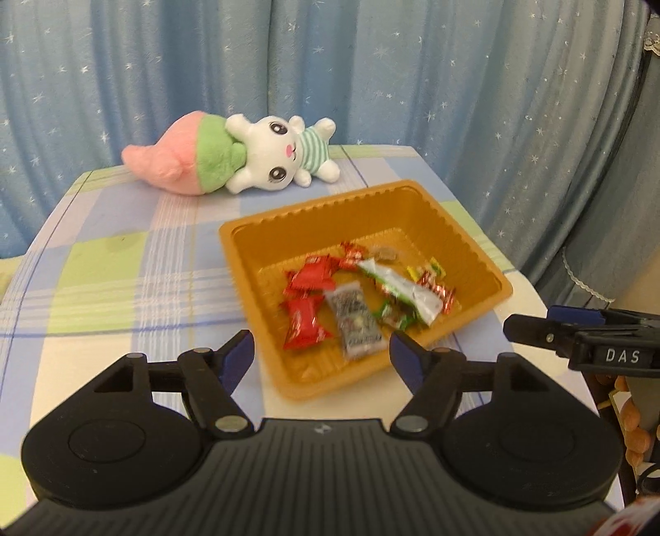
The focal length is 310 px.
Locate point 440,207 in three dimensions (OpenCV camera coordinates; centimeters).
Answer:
(15.5, -7.1, 38.1)

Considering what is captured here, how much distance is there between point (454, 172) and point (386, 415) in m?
0.836

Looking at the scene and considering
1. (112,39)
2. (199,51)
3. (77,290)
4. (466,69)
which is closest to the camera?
(77,290)

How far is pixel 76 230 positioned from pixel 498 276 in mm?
641

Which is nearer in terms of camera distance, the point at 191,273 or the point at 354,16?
the point at 191,273

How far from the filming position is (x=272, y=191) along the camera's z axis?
19.79 inches

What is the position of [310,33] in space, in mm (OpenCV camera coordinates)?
(-25, -494, 534)

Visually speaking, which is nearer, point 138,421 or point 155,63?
point 138,421

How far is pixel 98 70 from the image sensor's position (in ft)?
1.417

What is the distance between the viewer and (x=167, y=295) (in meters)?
0.343

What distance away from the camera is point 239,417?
6.3 cm

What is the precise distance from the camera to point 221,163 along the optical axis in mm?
429

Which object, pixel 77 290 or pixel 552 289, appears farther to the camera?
pixel 552 289

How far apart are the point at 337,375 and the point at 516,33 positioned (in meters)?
0.869

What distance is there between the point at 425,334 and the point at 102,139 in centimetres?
75.7

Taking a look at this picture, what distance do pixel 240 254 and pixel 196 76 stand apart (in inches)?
20.73

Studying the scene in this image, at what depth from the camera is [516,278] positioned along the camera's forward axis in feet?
1.300

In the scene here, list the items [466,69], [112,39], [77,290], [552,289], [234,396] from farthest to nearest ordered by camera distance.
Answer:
1. [552,289]
2. [466,69]
3. [112,39]
4. [77,290]
5. [234,396]

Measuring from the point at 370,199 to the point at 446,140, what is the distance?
22.77 inches

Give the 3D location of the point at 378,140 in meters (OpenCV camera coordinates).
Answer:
(0.135, -0.292, 0.696)

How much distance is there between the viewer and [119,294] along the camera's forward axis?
335 mm

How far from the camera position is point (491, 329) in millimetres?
336

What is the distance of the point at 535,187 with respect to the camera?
0.988 meters
